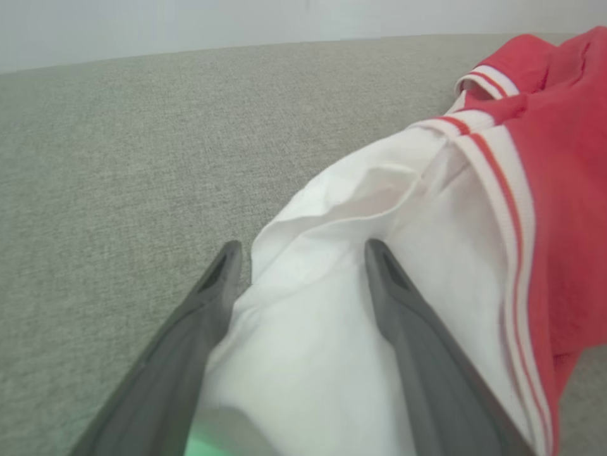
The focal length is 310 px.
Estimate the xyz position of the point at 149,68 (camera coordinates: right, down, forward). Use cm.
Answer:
(-11.2, -11.6, 22.3)

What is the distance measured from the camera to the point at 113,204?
0.434 feet

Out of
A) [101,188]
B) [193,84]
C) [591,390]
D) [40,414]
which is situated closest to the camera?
[40,414]

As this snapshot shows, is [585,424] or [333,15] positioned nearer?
[585,424]

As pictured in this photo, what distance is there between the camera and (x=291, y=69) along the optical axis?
23.6cm

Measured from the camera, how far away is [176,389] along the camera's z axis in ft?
0.206

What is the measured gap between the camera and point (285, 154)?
0.163m

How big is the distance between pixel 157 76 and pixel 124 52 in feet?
0.841

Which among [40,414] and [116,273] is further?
[116,273]

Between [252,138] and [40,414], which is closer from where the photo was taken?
[40,414]

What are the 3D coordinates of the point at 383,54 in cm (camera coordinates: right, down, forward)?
(7.1, -15.4, 27.6)

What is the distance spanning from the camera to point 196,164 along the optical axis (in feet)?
0.501

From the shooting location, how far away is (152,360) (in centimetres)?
6.4

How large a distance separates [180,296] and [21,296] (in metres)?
0.057

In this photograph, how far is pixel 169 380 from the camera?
63 mm

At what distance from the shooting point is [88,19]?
0.359m

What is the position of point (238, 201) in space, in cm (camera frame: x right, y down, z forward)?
(-3.0, -1.2, 13.9)

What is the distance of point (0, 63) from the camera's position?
0.349 meters

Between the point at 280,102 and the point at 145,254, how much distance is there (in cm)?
12.9

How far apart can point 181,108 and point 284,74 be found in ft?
0.276

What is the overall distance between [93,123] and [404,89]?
204 millimetres

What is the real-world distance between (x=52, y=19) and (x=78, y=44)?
0.109ft

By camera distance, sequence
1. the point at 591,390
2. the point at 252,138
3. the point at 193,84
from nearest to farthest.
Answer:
the point at 591,390, the point at 252,138, the point at 193,84
